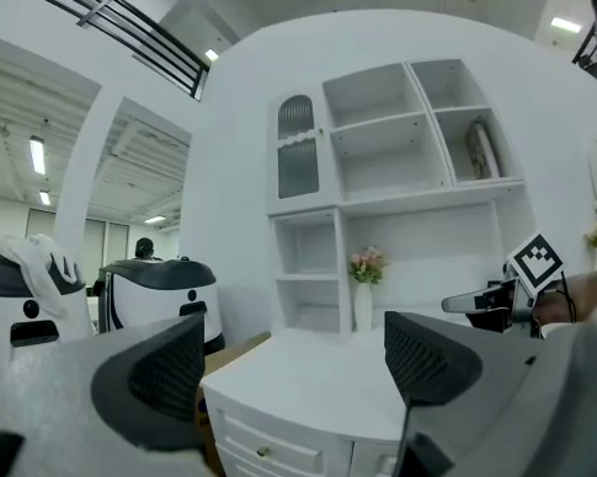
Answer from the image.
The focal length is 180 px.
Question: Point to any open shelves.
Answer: (383,154)

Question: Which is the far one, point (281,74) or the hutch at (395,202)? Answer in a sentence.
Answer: Point (281,74) is deeper.

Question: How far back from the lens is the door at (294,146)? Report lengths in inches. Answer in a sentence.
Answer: It's about 29 inches away.

